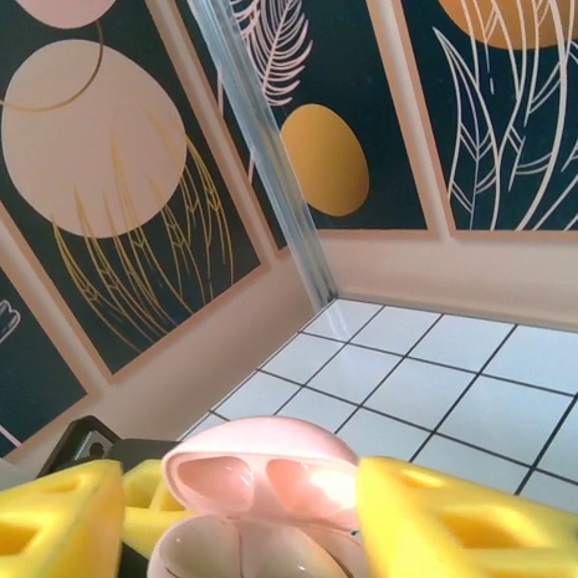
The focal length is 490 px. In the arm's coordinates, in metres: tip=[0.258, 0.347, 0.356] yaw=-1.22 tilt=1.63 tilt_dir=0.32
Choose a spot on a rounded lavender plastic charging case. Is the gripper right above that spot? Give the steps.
Rounded lavender plastic charging case: at (265, 484)
Where the gripper would land: (269, 535)
Offset right in the image: about 0.002 m
Offset up in the image: about 0.008 m
Image right, in the arm's axes = (cos(yaw), sin(yaw)) = (cos(-1.22), sin(-1.22)) = (0.344, -0.939)
Image up, in the arm's axes = (-sin(yaw), cos(yaw)) = (0.939, 0.344)
Move = offset right * image right + offset up * image up = 0.002 * (0.344, -0.939) + 0.008 * (0.939, 0.344) = (0.008, 0.001) m
Goal = tip + move = (0.258, 0.347) + (0.008, 0.001) = (0.266, 0.348) m
Distance to move = sqrt(0.008^2 + 0.001^2) = 0.008 m
Lined up (within 0.02 m)? 0.008 < 0.02, so yes
